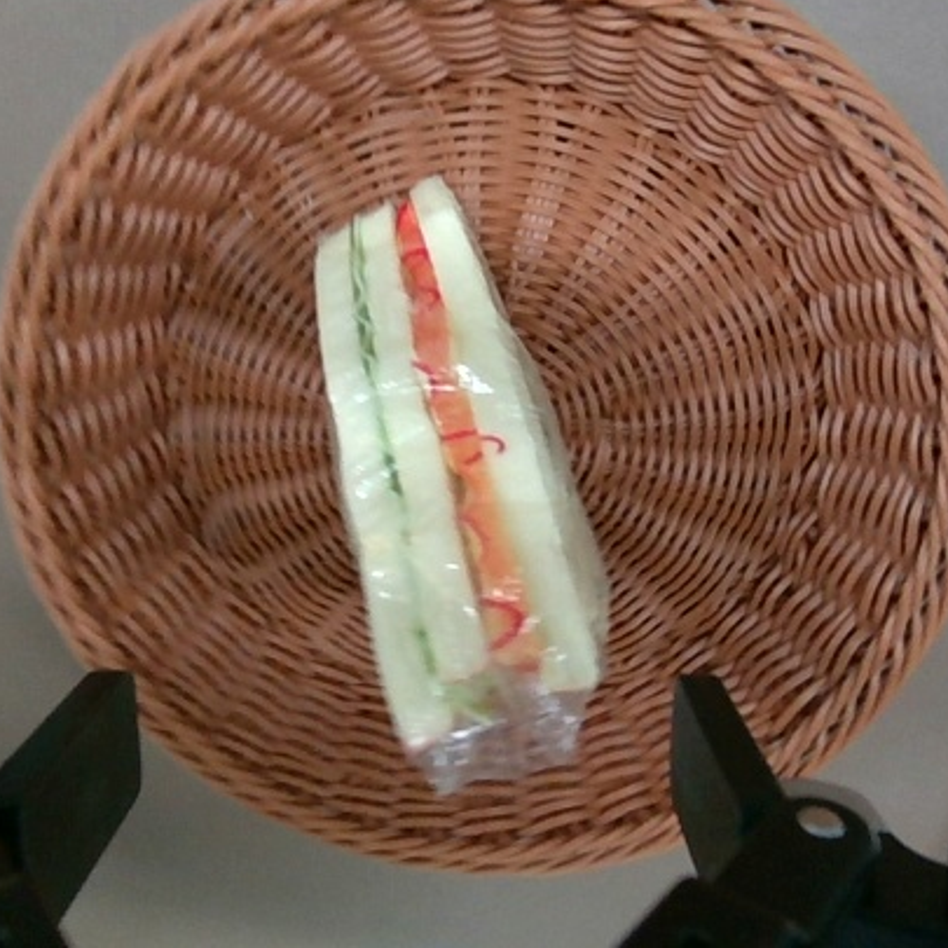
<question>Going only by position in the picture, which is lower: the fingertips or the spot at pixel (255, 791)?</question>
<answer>The spot at pixel (255, 791).</answer>
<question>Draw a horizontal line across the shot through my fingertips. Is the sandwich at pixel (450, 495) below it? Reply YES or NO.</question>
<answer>NO.</answer>
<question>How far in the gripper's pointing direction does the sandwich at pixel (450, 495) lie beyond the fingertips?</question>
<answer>~61 mm.</answer>
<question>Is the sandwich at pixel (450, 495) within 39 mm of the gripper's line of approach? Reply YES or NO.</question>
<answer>YES.</answer>
